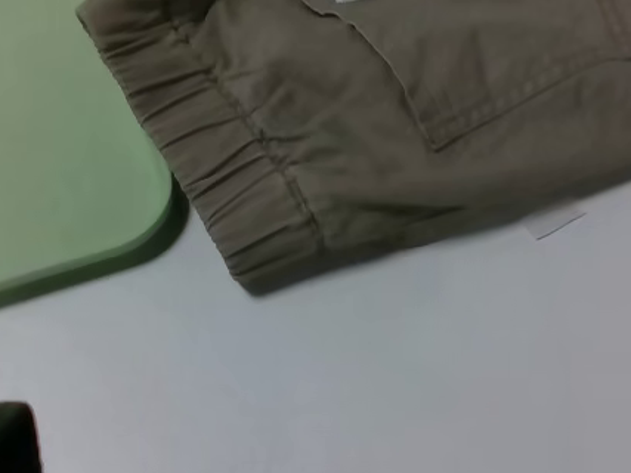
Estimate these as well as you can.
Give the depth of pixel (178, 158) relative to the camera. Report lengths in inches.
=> Looks like 14.6 in.
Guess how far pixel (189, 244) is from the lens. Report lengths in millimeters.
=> It's 397 mm away.
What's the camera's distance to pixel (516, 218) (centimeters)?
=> Roughly 40.2 cm from the viewpoint.
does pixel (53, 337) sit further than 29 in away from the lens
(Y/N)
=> N
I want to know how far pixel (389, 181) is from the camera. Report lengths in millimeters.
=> About 384 mm.
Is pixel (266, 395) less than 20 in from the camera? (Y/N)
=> Y
